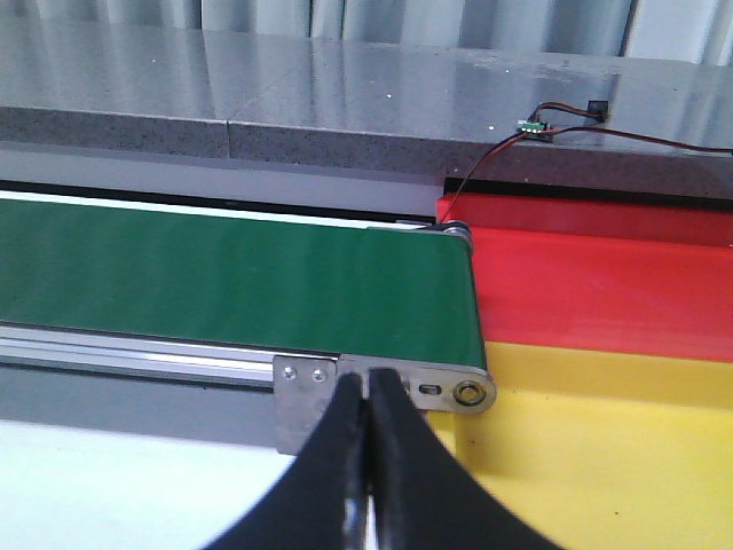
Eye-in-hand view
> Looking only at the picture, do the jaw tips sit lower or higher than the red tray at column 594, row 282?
lower
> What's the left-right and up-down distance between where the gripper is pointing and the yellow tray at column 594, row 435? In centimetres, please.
13.4 cm right, 14.6 cm down
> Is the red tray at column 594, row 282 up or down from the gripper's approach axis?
down
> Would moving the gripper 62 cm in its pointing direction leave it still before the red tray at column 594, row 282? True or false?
false
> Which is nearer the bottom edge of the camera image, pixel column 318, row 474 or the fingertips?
pixel column 318, row 474
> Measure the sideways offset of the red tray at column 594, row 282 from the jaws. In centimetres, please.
20.0 cm right
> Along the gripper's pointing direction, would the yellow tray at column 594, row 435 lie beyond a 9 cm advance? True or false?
true
